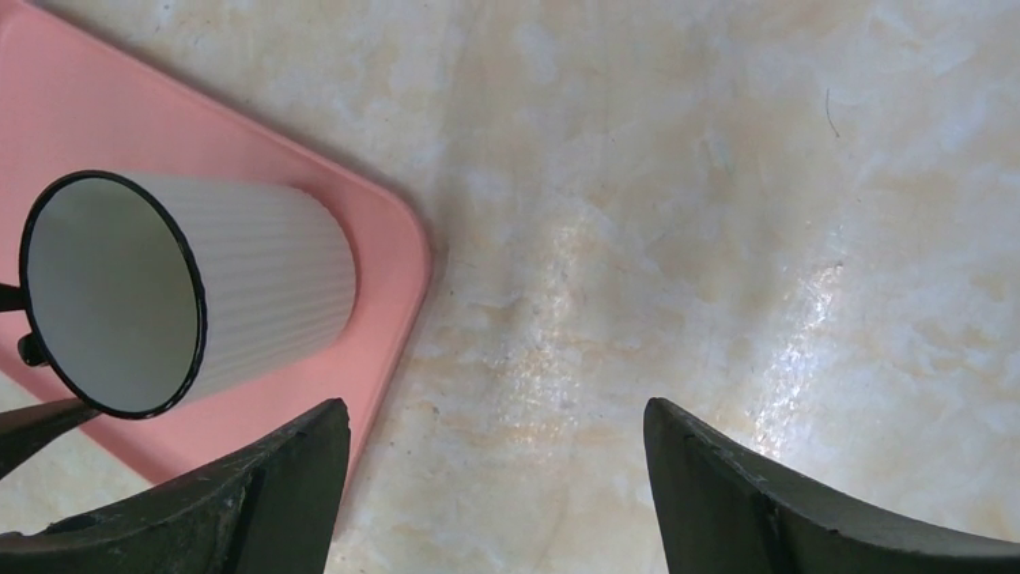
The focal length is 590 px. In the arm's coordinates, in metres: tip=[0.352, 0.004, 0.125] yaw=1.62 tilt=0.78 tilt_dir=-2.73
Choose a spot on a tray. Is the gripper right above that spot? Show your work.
Tray: pixel (68, 108)
Where the gripper would land: (585, 341)
Error right in the image ~ -0.295 m
Error up in the image ~ 0.116 m
Image right, in the arm's axes = (cos(yaw), sin(yaw)) = (cos(1.62), sin(1.62)) = (-0.049, 0.999)
Image up, in the arm's axes = (-sin(yaw), cos(yaw)) = (-0.999, -0.049)
Move = error right * image right + error up * image up = -0.295 * (-0.049, 0.999) + 0.116 * (-0.999, -0.049) = (-0.101, -0.300) m
Goal = tip + move = (0.352, 0.004) + (-0.101, -0.300) = (0.251, -0.296) m
Distance to move = sqrt((-0.101)**2 + (-0.300)**2) = 0.317 m
Lined up (within 0.02 m)? 0.317 >= 0.02, so no
